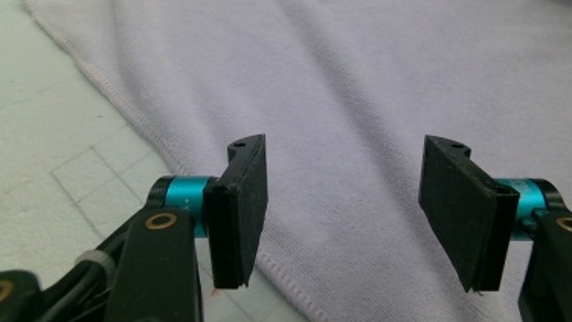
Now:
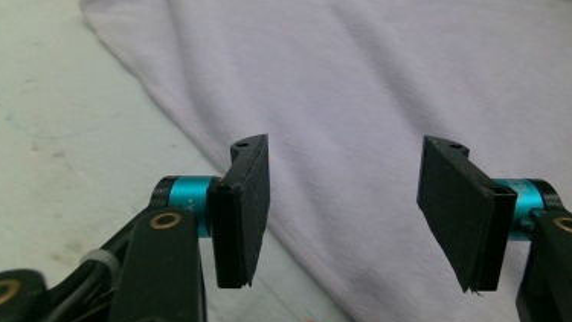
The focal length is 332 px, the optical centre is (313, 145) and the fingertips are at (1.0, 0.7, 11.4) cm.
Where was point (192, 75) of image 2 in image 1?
[123, 50]
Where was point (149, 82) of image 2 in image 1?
[81, 59]
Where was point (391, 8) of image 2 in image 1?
out of view
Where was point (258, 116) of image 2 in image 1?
[188, 90]
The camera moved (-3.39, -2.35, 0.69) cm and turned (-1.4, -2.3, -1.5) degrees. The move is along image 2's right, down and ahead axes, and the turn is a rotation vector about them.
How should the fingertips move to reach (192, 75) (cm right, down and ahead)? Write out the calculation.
Same point in image 1: (123, 50)
Lens distortion: small
Without the rotation = (123, 50) rotated by (1.4, 2.3, 1.5) degrees = (142, 39)
Parallax in x = 142 − 192 = -50 px
Pixels from centre = 142 − 313 = -171 px
Depth = (focal length × move right − pixels from centre × move ahead) ÷ parallax = (332 × (-3.39) − (-171) × 0.69) ÷ (-50) = (-1125.48 − (-117.99)) ÷ (-50) = -1007.49 ÷ (-50) = 20.1 cm
Right of the camera = (x − centre x) × depth ÷ focal length = (192 − 313) × 20.1 ÷ 332 = -7.3 cm
Down from the camera = (y − centre y) × depth ÷ focal length = (75 − 145) × 20.1 ÷ 332 = -4.2 cm
Offset = (right, down, depth) − fingertips = (-7.3, -4.2, 20.1) − (1.0, 0.7, 11.4) = (-8.3, -4.9, 8.7) cm
Between the fingers? no
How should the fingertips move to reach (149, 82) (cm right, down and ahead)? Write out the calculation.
Same point in image 1: (81, 59)
Lens distortion: small
Without the rotation = (81, 59) rotated by (1.4, 2.3, 1.5) degrees = (101, 47)
Parallax in x = 101 − 149 = -48 px
Pixels from centre = 101 − 313 = -212 px
Depth = (focal length × move right − pixels from centre × move ahead) ÷ parallax = (332 × (-3.39) − (-212) × 0.69) ÷ (-48) = (-1125.48 − (-146.28)) ÷ (-48) = -979.2 ÷ (-48) = 20.4 cm
Right of the camera = (x − centre x) × depth ÷ focal length = (149 − 313) × 20.4 ÷ 332 = -10.1 cm
Down from the camera = (y − centre y) × depth ÷ focal length = (82 − 145) × 20.4 ÷ 332 = -3.9 cm
Offset = (right, down, depth) − fingertips = (-10.1, -3.9, 20.4) − (1.0, 0.7, 11.4) = (-11.1, -4.6, 9.0) cm
Between the fingers? no
